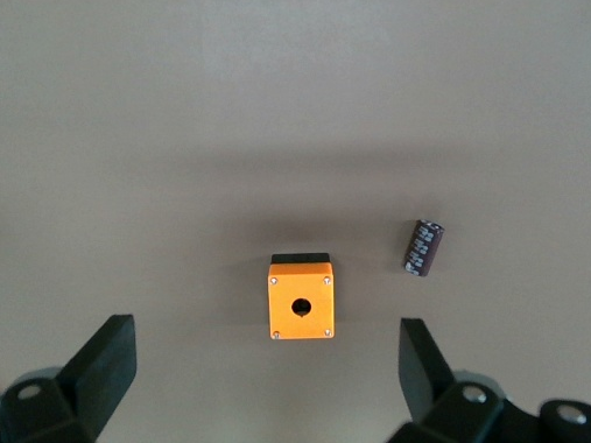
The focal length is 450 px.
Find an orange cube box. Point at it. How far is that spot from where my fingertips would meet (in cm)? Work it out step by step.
Where the fingertips would meet: pixel (271, 329), depth ~ 16.4 cm
Orange cube box: pixel (300, 279), depth ~ 49.6 cm
Ahead = object depth - fingertip depth = 49.6 - 16.4 = 33.2 cm
Right of the fingertips ~ 1.0 cm
Down from the fingertips ~ 6.6 cm
Straight-line distance = sqrt(ahead**2 + right**2 + down**2) = sqrt(33.2**2 + 1.0**2 + 6.6**2) = 33.9 cm
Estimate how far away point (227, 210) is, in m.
0.543
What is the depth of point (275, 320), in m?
0.504
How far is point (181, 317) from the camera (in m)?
0.570
